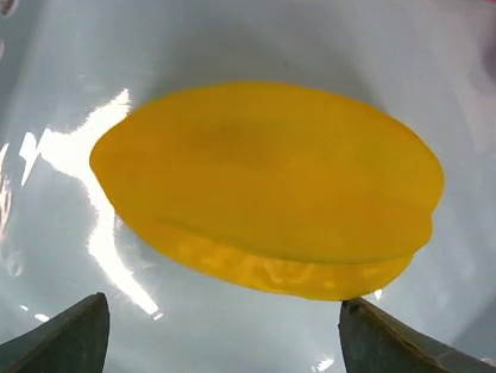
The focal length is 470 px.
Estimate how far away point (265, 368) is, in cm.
19.9
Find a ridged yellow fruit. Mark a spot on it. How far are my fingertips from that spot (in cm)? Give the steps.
Where the fingertips would meet: pixel (222, 300), depth ≈ 14.9 cm
Ridged yellow fruit: pixel (274, 187), depth ≈ 14.2 cm
Ahead = object depth - fingertip depth = 14.2 - 14.9 = -0.7 cm
Right of the fingertips ≈ 1.6 cm
Down from the fingertips ≈ -3.5 cm
Total distance = √(ahead² + right² + down²) = √((-0.7)² + 1.6² + (-3.5)²) = 3.9 cm
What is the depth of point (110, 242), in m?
0.17
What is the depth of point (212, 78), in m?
0.15
